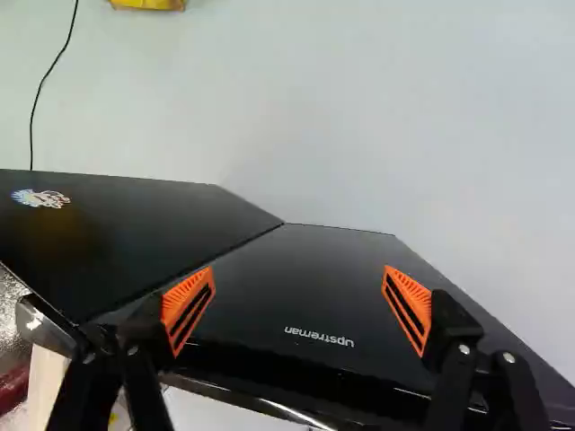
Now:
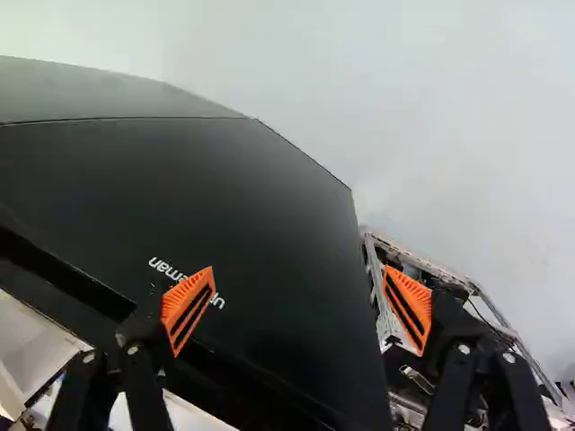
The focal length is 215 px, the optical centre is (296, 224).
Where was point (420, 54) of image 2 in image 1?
[426, 196]
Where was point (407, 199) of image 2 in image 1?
hidden
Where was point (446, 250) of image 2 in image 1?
hidden
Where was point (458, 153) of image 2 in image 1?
[463, 275]
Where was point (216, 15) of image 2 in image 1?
[273, 150]
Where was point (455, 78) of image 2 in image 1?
[455, 216]
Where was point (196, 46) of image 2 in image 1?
[252, 166]
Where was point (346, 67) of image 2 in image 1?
[367, 198]
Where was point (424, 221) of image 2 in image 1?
hidden
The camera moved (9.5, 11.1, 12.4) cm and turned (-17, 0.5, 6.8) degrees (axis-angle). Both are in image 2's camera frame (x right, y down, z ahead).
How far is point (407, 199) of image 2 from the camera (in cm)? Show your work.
In image 1: hidden, so can't triangulate
Depth ≈ 82.6 cm
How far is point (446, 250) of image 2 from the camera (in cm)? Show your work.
In image 1: hidden, so can't triangulate
Depth ≈ 87.4 cm
